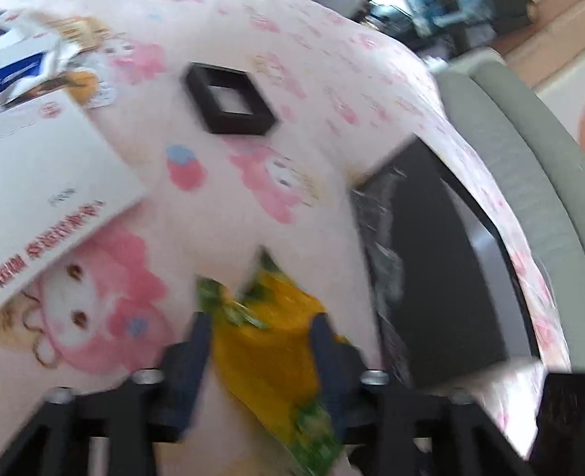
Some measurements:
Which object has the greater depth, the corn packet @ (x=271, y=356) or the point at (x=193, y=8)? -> The point at (x=193, y=8).
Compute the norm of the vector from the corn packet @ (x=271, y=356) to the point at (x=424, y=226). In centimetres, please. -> Roughly 18.7 cm.
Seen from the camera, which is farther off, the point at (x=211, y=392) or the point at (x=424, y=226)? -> The point at (x=424, y=226).
